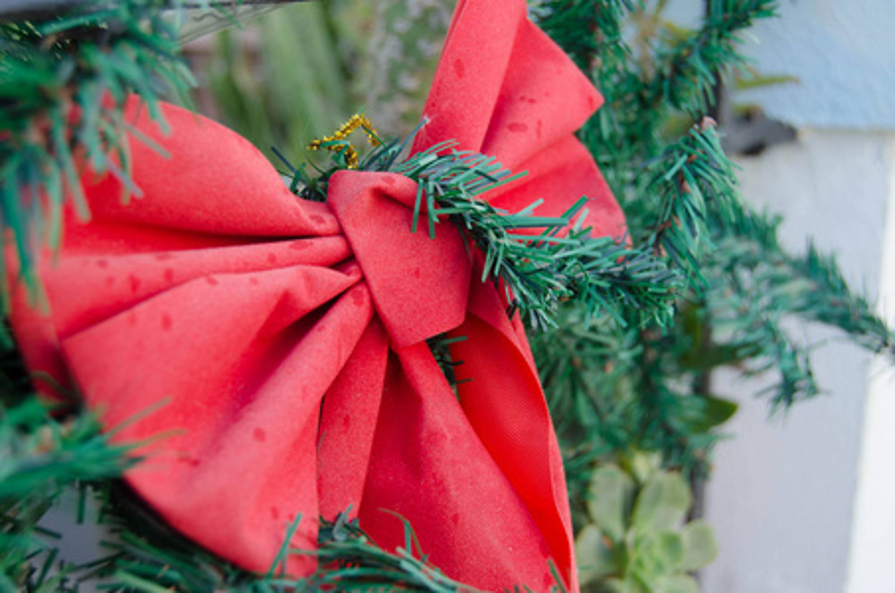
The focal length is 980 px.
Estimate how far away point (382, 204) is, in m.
0.298
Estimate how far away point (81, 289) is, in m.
0.252
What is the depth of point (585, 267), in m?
0.314
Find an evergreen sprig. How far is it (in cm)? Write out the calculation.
Pixel: (540, 252)
Edge pixels: (400, 165), (666, 319)
Span in pixels = sqrt((666 - 400)**2 + (319 - 165)**2) = 307 px
True span ~ 9.5 cm
Distance from the camera = focal length * true span / span in pixels = 980 * 9.5 / 307 = 30.3 cm
